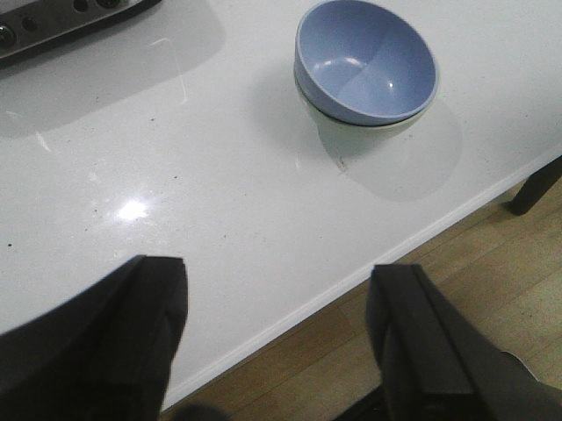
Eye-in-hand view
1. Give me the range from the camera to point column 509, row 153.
41.8 cm.
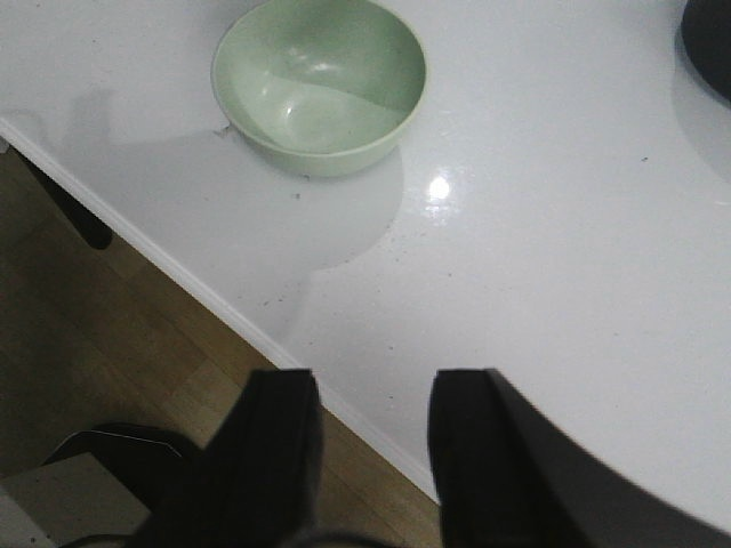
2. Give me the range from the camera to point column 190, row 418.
108.9 cm.
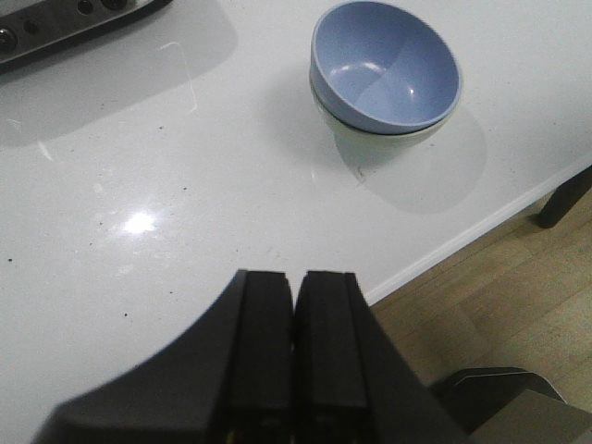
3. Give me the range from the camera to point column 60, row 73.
48.4 cm.
